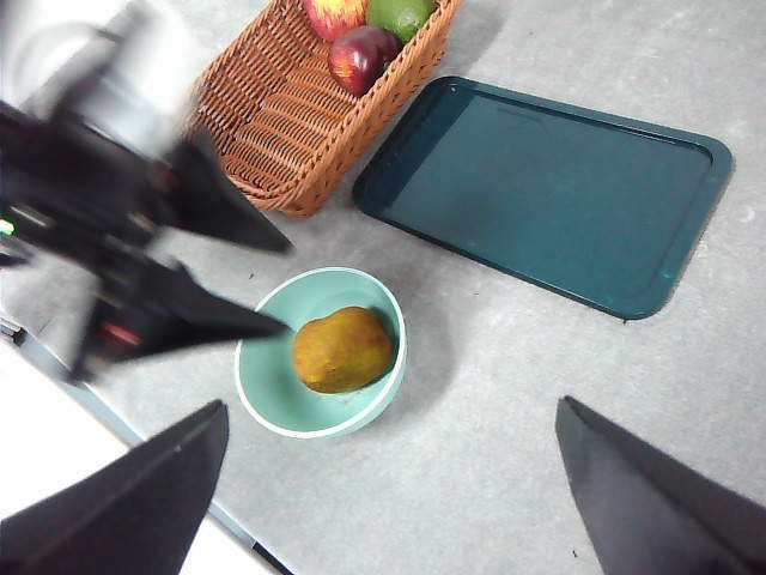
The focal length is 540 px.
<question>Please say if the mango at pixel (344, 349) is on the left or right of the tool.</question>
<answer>left</answer>
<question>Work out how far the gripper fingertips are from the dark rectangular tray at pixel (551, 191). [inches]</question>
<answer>roughly 13.5 in</answer>
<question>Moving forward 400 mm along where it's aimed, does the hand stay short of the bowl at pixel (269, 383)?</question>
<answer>no</answer>
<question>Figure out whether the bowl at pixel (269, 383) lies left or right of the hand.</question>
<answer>left</answer>
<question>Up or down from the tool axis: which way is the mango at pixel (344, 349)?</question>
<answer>down</answer>
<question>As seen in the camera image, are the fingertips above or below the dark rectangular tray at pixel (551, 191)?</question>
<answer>below</answer>
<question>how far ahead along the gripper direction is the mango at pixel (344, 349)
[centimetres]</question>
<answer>roughly 21.7 cm</answer>
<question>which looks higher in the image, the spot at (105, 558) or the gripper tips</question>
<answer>the gripper tips</answer>
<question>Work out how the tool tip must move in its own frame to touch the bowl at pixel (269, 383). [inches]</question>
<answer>left by 3.3 in, down by 4.9 in and forward by 8.5 in</answer>
